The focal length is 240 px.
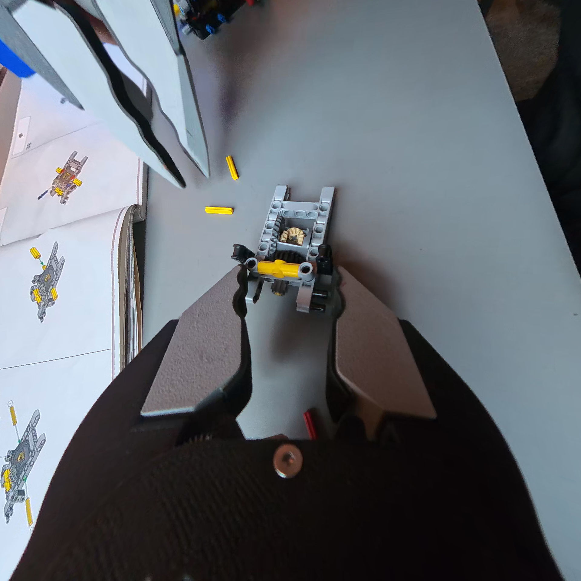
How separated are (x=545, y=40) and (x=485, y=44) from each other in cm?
130.2

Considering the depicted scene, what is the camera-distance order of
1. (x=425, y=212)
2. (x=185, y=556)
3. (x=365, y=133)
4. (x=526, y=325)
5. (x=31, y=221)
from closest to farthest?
(x=185, y=556) → (x=526, y=325) → (x=425, y=212) → (x=365, y=133) → (x=31, y=221)

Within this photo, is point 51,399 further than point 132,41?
Yes

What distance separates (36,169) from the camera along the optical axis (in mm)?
263

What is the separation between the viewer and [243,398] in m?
0.076

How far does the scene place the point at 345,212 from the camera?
0.534ft

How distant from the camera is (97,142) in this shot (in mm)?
248

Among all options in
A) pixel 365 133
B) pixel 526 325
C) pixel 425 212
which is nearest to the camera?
pixel 526 325

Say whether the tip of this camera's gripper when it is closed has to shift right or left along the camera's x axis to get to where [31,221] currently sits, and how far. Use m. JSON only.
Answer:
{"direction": "left", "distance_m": 0.255}

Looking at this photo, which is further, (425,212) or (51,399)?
(51,399)

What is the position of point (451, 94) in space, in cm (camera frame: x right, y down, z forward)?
(10.9, -13.3, 16.5)

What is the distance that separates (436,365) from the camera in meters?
0.075

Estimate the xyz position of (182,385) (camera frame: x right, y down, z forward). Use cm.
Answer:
(-3.1, 2.7, 6.9)

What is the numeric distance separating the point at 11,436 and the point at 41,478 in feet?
0.147

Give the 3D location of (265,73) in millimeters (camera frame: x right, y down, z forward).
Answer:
(-22, -193, 217)

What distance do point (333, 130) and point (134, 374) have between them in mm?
198

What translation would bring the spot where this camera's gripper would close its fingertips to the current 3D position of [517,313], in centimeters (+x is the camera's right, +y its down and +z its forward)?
(11.5, 2.6, -2.9)

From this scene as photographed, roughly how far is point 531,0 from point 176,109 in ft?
5.373

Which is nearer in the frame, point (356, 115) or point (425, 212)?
point (425, 212)

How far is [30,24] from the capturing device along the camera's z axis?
120 millimetres

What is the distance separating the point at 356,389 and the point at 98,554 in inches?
2.30

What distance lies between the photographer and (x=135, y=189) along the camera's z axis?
0.215 meters

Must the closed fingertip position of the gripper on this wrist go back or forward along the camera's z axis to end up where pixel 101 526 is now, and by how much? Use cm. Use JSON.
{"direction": "back", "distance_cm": 11.1}

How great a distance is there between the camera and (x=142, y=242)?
0.203m

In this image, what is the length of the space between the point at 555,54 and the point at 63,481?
1.545m

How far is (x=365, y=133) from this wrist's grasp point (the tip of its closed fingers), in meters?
0.113

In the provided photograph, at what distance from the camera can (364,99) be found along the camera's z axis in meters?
0.183
